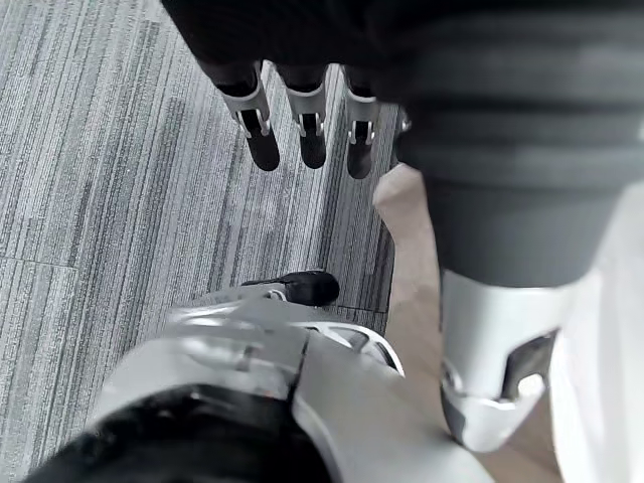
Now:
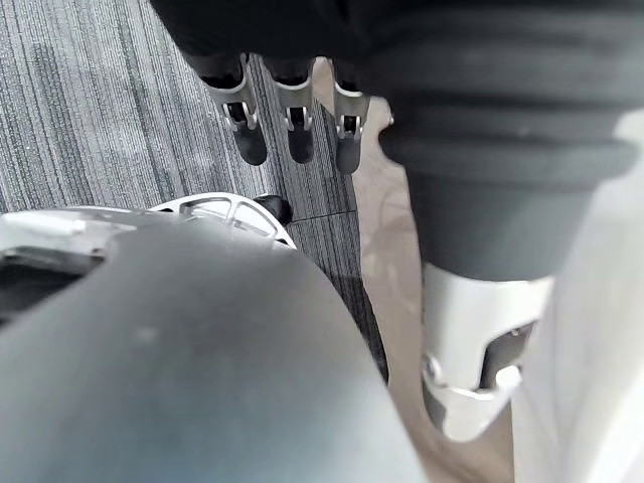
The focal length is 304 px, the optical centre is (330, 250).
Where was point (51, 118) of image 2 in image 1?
[159, 154]
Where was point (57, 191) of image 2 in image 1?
[133, 212]
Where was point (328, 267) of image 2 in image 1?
hidden
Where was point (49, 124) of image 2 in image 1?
[155, 158]
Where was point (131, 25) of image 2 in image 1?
hidden
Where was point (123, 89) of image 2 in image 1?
[225, 150]
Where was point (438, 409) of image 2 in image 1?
on the gripper
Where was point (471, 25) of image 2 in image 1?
on the gripper
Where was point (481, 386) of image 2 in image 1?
on the gripper
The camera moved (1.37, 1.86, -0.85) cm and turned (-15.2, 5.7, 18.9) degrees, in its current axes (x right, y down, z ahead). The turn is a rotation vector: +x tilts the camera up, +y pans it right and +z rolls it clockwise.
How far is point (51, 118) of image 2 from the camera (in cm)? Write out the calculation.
Match in image 1: (159, 154)
Lens distortion: small
With the camera's turn undone = (159, 154) rotated by (15.2, -5.7, -18.9) degrees = (54, 127)
Disparity in y = 127 − 118 = 9 px, too small to triangulate
Estimated depth ≈ 49.4 cm
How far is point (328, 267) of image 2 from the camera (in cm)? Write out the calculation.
Match in image 1: hidden, so can't triangulate
Estimated depth ≈ 66.6 cm
